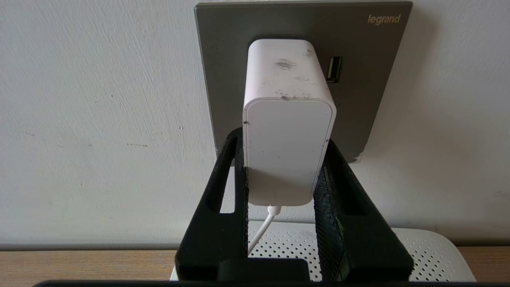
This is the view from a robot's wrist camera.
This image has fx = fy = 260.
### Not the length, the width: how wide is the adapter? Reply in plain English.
The adapter is roughly 31 mm across.

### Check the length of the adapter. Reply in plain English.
Tip to tip, the adapter measures about 74 mm.

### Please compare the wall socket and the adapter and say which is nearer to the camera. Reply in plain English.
Between the wall socket and the adapter, the one that comes first in depth is the adapter.

